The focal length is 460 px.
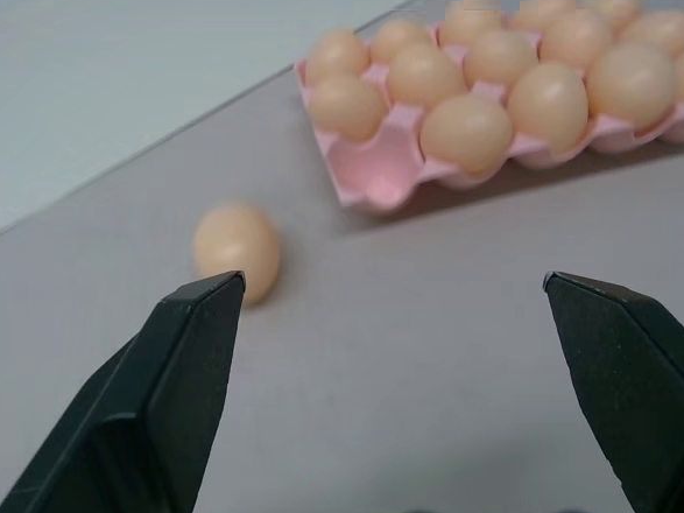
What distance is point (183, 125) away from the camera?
29.6 centimetres

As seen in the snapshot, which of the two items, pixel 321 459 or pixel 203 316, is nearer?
pixel 203 316

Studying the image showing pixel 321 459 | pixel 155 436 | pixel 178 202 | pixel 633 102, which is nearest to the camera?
pixel 155 436

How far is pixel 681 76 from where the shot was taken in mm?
231

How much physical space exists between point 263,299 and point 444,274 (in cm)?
8.2

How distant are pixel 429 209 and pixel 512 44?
0.099m

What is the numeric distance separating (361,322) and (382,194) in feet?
0.224

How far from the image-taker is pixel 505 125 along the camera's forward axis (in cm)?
21.2

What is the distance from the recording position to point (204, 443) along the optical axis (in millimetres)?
76

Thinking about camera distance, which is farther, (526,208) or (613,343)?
(526,208)

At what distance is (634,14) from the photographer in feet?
0.901

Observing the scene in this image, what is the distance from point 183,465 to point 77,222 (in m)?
0.220

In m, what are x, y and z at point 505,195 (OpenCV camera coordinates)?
(0.085, -0.032, 0.238)

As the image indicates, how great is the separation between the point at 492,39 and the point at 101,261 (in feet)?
0.760

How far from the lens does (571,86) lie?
21.6 cm

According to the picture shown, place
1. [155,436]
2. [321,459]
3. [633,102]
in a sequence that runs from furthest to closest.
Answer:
[633,102], [321,459], [155,436]

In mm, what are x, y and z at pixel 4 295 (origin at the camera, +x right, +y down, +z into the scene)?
(-161, 19, 220)

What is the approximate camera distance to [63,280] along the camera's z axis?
222 mm

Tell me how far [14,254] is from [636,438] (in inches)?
10.76

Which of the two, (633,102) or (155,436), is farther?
(633,102)

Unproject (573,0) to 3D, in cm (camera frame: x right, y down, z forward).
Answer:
(13.9, -15.4, 27.2)

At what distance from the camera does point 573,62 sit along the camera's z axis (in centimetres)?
24.7

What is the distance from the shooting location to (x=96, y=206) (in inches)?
10.00
